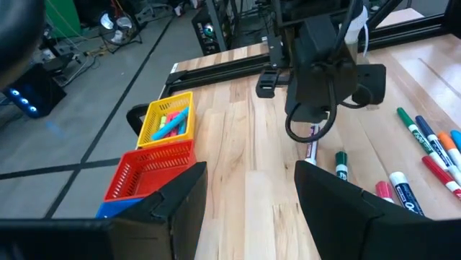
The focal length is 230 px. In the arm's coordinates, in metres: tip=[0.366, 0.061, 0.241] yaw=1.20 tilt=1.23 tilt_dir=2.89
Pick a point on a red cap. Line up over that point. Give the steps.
Red cap: pixel (439, 172)
Where the gripper would land: below the picture
Error right in the picture ≈ 0.212 m
Error up in the picture ≈ 0.137 m
Picture right, in the arm's axes = (cos(yaw), sin(yaw)) = (cos(1.20), sin(1.20)) = (0.362, 0.932)
Picture up, in the arm's axes = (-sin(yaw), cos(yaw)) = (-0.932, 0.362)
Move = error right × picture right + error up × picture up = 0.212 × (0.362, 0.932) + 0.137 × (-0.932, 0.362) = (-0.051, 0.247) m
Goal = tip + move = (0.366, 0.061) + (-0.051, 0.247) = (0.315, 0.308) m
Length of the move = √((-0.051)² + 0.247²) = 0.252 m
Lined up before moving (within 0.02 m)? 0.252 ≥ 0.02, so no
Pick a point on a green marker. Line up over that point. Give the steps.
Green marker: pixel (405, 118)
Where the gripper would land: below the picture
Error right in the picture ≈ 0.225 m
Error up in the picture ≈ 0.247 m
Picture right, in the arm's axes = (cos(yaw), sin(yaw)) = (cos(1.20), sin(1.20)) = (0.362, 0.932)
Picture up, in the arm's axes = (-sin(yaw), cos(yaw)) = (-0.932, 0.362)
Move = error right × picture right + error up × picture up = 0.225 × (0.362, 0.932) + 0.247 × (-0.932, 0.362) = (-0.149, 0.299) m
Goal = tip + move = (0.366, 0.061) + (-0.149, 0.299) = (0.217, 0.360) m
Length of the move = √((-0.149)² + 0.299²) = 0.334 m
Lined up before moving (within 0.02 m)? 0.334 ≥ 0.02, so no
